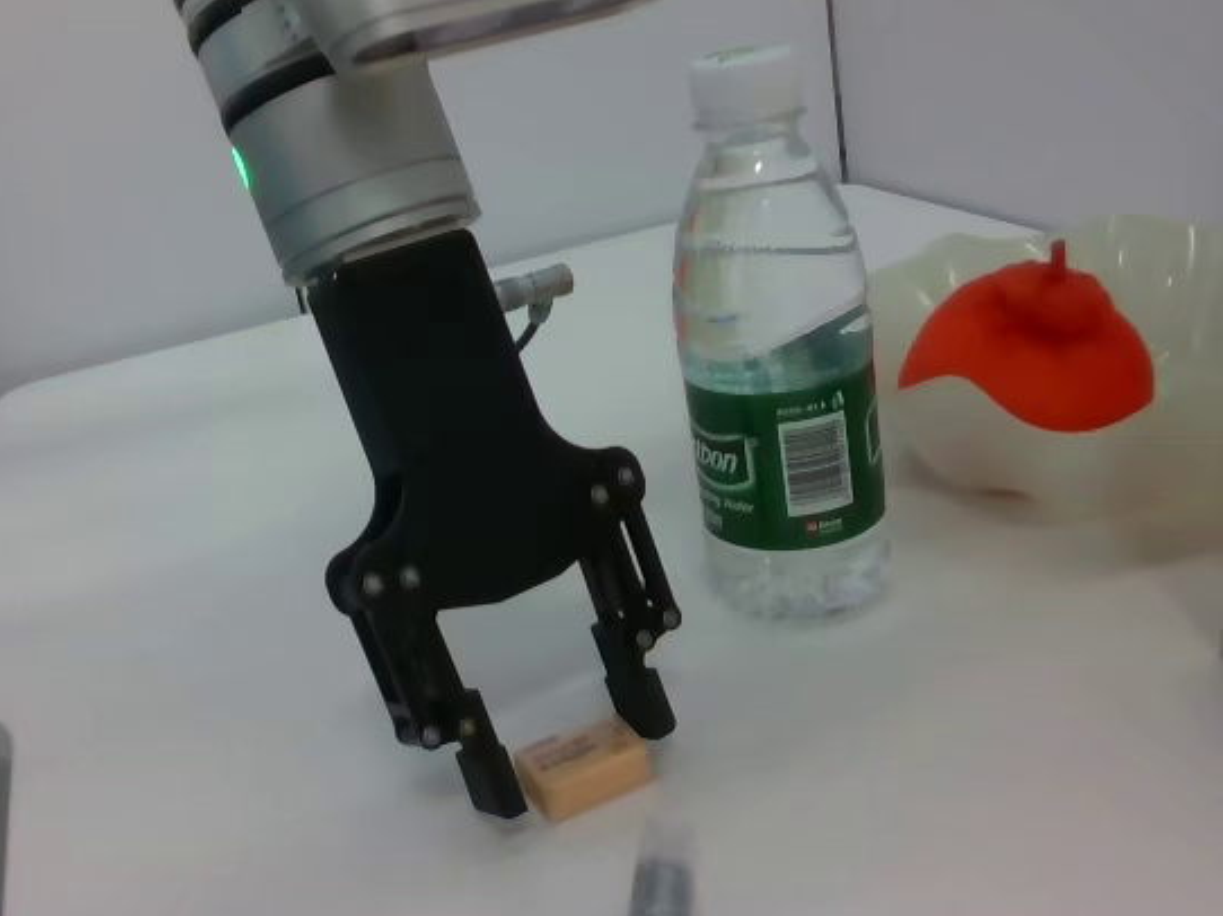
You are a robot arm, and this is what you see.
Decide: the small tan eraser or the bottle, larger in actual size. the bottle
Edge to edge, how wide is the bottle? 5.9 cm
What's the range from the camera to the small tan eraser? 36.7 cm
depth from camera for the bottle 40.6 cm
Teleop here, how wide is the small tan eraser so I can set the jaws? 2.1 cm
